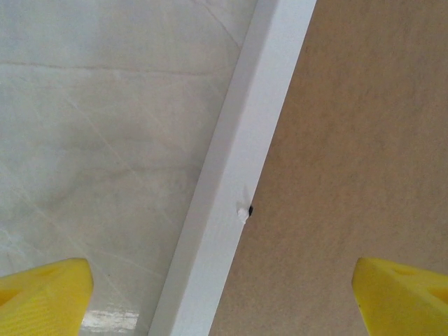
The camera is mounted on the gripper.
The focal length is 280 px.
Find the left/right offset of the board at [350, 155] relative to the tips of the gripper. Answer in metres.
0.082 m right

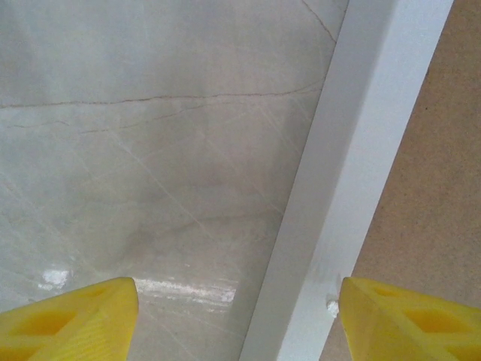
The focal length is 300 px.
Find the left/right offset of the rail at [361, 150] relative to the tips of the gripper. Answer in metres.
0.037 m right

